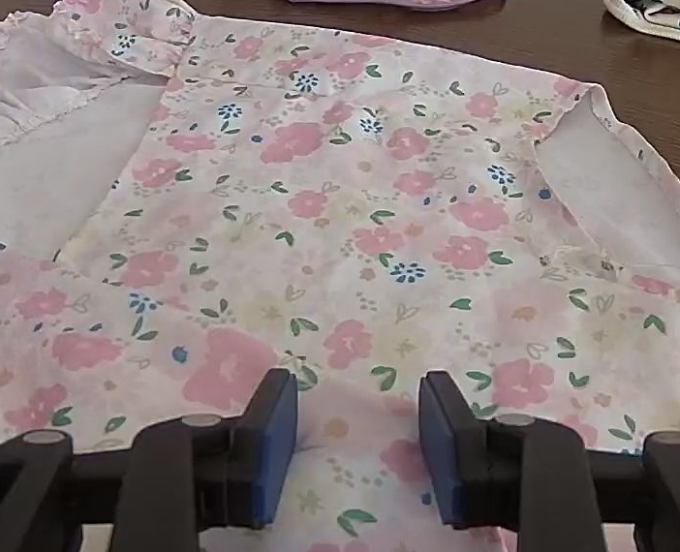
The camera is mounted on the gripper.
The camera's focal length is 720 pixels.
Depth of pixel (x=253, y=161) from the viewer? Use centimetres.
approx. 27 cm

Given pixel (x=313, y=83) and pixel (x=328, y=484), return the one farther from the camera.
pixel (x=313, y=83)

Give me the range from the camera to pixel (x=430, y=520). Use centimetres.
approx. 15 cm

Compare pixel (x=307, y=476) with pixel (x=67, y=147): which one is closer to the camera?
pixel (x=307, y=476)

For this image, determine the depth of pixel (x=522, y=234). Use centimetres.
approx. 23 cm

